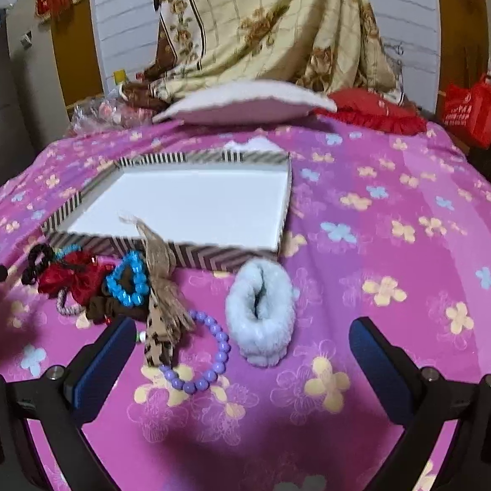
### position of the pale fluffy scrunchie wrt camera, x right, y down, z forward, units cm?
(1.6, 4.7, 19.6)

